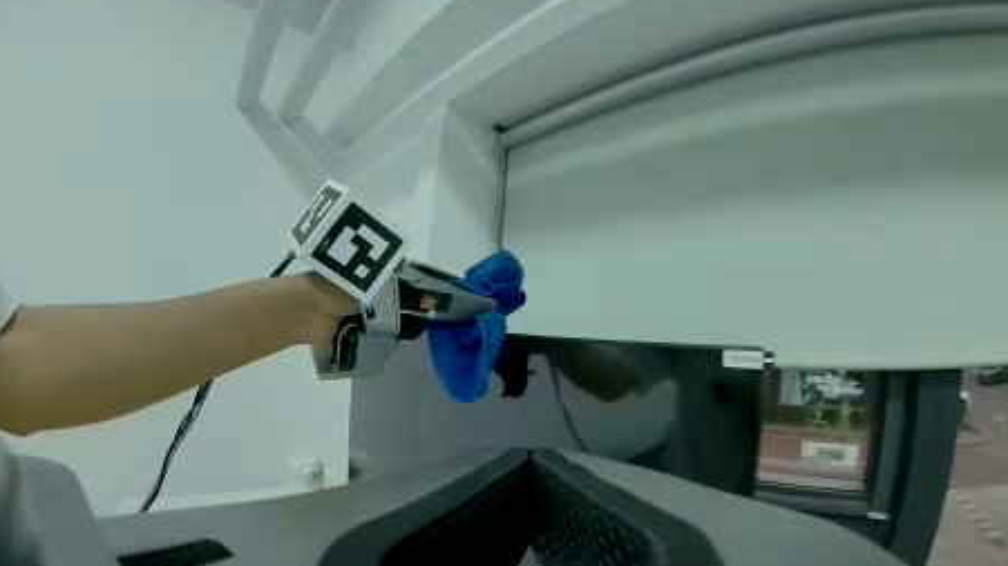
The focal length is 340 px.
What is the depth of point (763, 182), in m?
0.51
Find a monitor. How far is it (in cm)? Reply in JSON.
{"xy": [673, 394], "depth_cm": 20.8}
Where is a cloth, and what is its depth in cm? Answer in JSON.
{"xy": [474, 332], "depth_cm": 33.1}
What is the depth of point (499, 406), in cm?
31.2
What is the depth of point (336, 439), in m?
1.21
